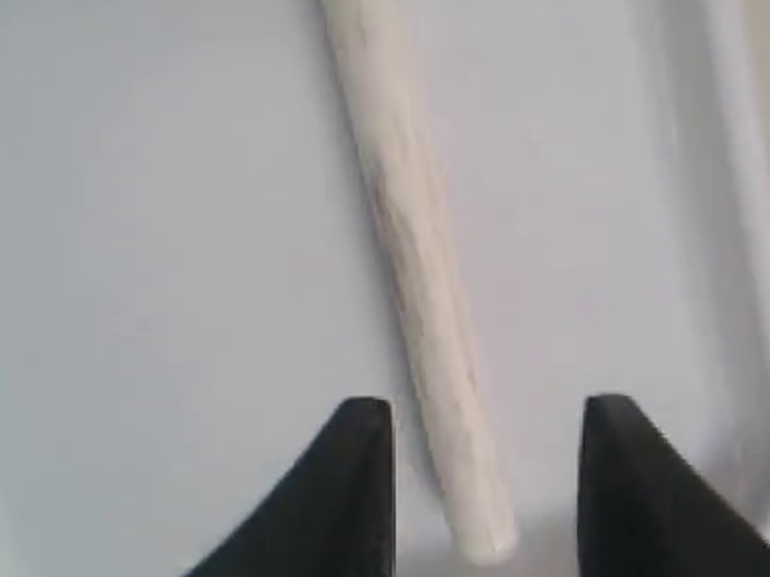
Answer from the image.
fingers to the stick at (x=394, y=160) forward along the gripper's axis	9.4 centimeters.
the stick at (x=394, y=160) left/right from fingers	Left: 1.8 centimeters.
